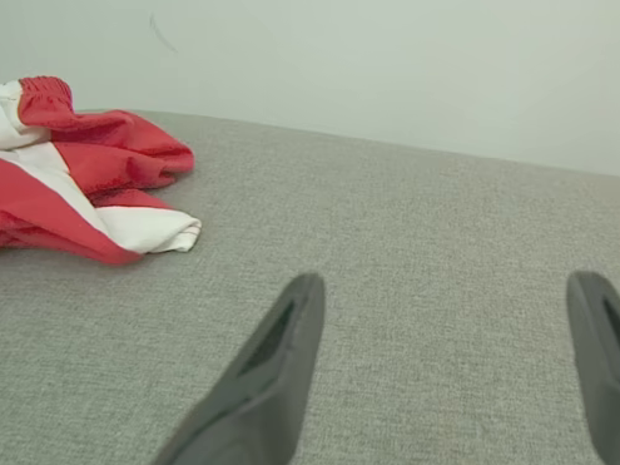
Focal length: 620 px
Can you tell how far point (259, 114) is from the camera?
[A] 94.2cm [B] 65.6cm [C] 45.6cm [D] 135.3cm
[B]
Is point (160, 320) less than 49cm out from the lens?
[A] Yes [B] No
[A]
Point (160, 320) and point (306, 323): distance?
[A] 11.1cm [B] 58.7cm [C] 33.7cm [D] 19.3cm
[D]
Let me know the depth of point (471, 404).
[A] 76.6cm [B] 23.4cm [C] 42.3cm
[B]
